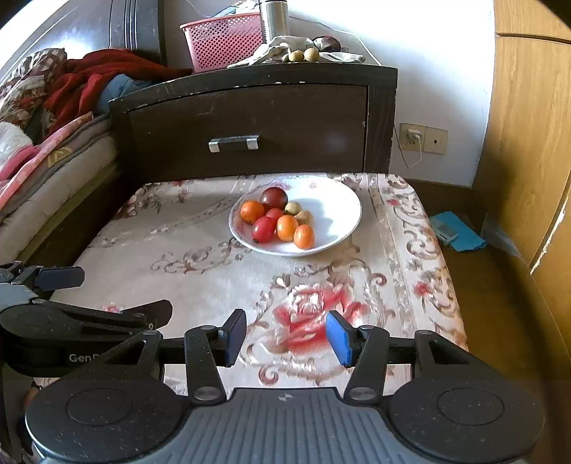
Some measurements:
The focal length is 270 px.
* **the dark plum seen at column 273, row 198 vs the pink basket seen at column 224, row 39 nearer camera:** dark plum
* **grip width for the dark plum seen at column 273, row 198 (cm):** 4.1
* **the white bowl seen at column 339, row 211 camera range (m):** 0.375
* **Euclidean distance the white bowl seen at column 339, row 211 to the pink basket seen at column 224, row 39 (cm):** 51.0
